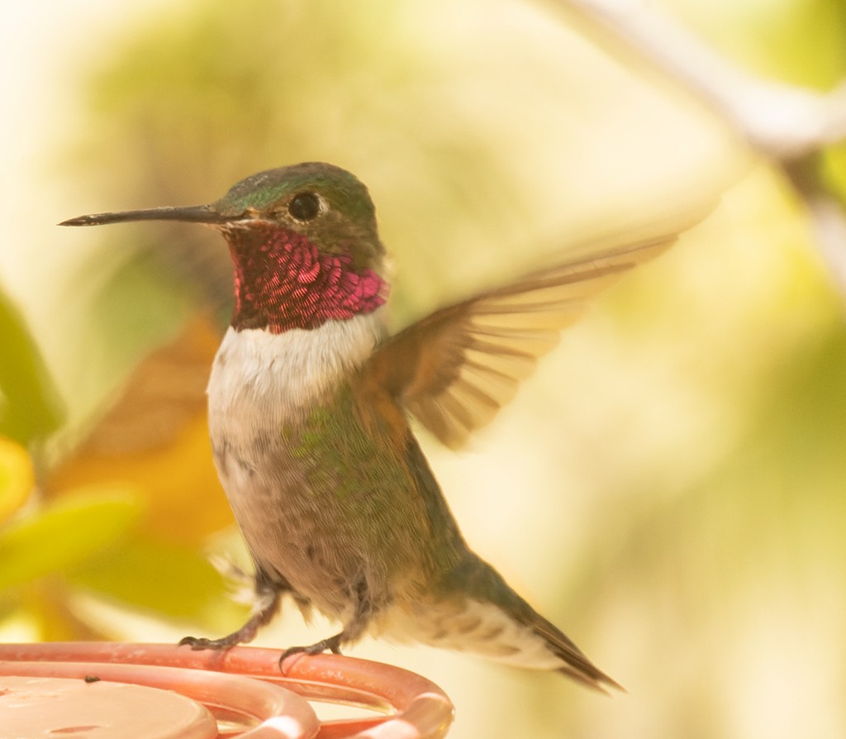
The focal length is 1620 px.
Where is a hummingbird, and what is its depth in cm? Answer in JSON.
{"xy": [356, 425], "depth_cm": 16.7}
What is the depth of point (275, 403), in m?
0.164
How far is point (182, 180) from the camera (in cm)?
20.6
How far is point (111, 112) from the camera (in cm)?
24.6
